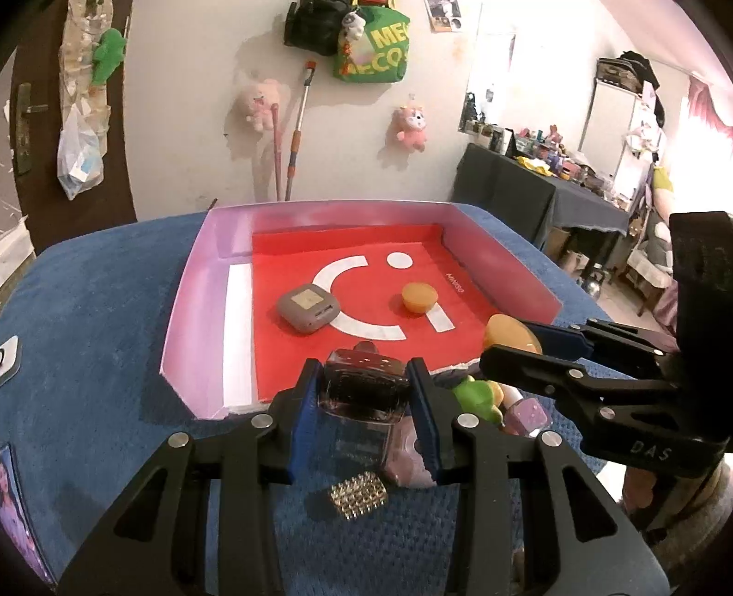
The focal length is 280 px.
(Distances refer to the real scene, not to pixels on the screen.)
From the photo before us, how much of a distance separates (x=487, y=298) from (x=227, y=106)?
1306mm

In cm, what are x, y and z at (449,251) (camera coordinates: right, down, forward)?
(11.7, -6.5, 38.7)

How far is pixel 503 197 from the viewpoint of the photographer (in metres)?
1.280

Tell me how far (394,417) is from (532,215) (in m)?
1.342

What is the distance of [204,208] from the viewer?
1.239 metres

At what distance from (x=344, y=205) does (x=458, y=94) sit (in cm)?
145.3

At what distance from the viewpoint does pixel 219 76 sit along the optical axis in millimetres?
837

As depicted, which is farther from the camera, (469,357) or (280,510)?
(469,357)

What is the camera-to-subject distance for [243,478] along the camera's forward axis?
5.4 cm

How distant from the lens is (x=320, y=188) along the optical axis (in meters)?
1.383

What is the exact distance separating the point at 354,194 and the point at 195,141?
0.878 metres

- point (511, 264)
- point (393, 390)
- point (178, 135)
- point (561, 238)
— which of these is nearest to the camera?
point (393, 390)

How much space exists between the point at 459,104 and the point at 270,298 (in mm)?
1593

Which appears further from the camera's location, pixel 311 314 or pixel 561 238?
pixel 561 238

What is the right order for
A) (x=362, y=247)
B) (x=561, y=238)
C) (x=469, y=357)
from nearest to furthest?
(x=469, y=357) → (x=362, y=247) → (x=561, y=238)

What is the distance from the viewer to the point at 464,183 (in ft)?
5.028

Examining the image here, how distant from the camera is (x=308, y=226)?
1.093 ft

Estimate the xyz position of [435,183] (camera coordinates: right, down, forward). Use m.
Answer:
(0.416, -0.680, 1.576)

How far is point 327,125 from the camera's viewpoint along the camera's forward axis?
3.837 ft

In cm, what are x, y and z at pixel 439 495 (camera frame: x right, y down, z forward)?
(4.9, 13.4, 15.5)

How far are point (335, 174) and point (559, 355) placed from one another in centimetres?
141.1

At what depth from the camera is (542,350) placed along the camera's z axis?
0.495 ft

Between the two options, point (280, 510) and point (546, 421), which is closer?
point (280, 510)
